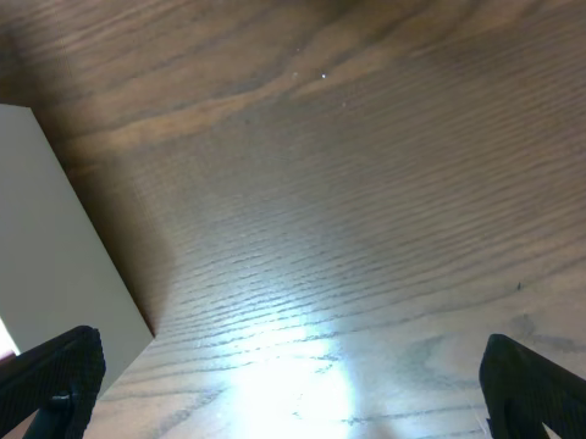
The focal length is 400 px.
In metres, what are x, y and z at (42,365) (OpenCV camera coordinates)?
(-0.049, 0.028, 0.076)

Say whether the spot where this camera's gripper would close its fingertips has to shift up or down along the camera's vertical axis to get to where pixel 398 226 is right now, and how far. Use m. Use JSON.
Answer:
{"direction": "up", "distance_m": 0.030}

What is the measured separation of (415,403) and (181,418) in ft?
0.572

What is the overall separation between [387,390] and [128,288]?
0.199 metres

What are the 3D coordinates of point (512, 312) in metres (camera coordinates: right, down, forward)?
(0.145, 0.062, 0.263)

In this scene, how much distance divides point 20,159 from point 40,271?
0.075 meters

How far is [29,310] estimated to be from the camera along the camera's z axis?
0.196 metres

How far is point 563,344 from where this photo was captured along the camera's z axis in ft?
0.865

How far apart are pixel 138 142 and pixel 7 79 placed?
0.102 metres

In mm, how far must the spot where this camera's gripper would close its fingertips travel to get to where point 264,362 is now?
203

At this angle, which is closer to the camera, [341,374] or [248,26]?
[248,26]

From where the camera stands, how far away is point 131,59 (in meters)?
0.256

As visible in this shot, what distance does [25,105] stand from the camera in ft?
0.880

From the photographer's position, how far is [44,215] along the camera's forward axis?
0.236m

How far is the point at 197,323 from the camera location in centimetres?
28.5

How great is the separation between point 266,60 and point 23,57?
16.7cm

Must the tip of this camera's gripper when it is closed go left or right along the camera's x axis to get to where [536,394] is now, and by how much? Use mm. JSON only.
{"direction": "right", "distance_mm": 46}

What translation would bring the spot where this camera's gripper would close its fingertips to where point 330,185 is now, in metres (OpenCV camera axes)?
(0.026, -0.056, 0.164)

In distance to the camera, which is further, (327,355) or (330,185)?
(327,355)

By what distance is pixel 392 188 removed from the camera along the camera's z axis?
0.256 metres

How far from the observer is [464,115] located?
0.802 ft

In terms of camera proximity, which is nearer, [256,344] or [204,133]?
[204,133]

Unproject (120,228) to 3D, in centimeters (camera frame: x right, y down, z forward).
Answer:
(-12.2, 0.6, 27.8)

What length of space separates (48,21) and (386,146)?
0.779ft

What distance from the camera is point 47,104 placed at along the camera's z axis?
0.875ft
